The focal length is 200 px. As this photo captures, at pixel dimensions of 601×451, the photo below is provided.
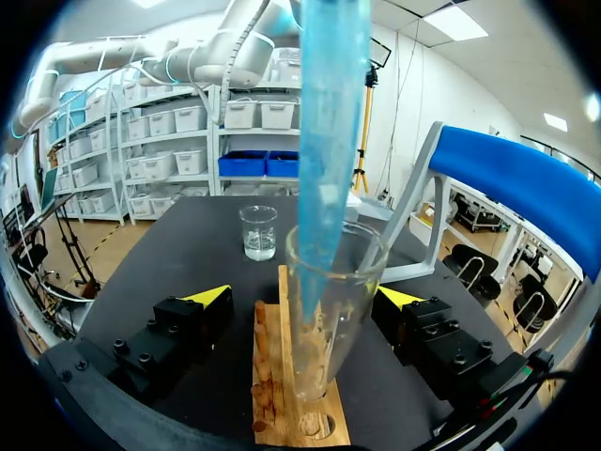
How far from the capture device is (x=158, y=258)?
30.7cm

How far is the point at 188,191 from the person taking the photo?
182.4cm

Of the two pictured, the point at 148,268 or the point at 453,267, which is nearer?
the point at 148,268

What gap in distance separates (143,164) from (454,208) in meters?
3.85

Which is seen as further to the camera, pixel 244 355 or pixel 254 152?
pixel 254 152

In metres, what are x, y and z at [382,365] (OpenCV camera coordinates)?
(0.094, 0.175, 0.177)

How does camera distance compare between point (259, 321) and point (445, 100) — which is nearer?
point (259, 321)

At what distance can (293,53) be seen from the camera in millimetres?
1613

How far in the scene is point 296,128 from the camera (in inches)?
63.13

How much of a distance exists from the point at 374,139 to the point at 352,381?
8.108ft

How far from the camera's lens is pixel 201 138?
1.80 m

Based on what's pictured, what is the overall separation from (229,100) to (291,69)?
758 mm

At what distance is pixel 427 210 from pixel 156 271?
2237 mm

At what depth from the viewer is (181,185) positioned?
6.236ft

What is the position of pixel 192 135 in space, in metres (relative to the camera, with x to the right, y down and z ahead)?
(-0.996, -0.744, 1.437)

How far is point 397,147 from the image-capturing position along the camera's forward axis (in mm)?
2264

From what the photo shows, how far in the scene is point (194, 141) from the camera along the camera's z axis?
70.77 inches
